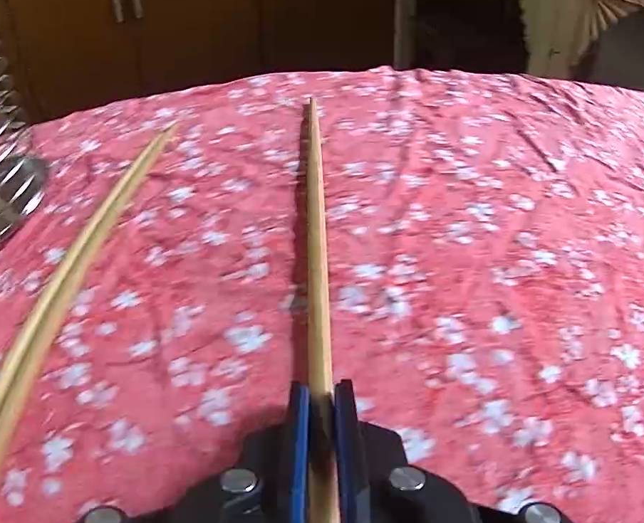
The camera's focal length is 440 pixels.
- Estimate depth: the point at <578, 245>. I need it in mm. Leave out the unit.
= 176
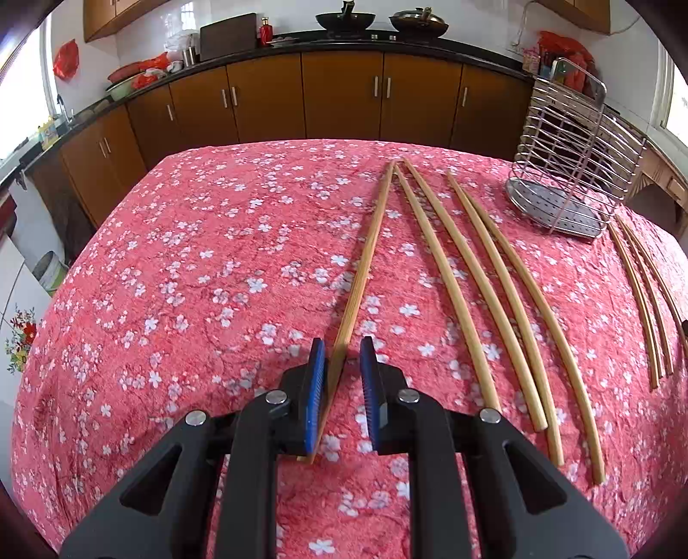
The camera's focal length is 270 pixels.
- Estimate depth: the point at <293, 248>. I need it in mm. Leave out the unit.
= 174
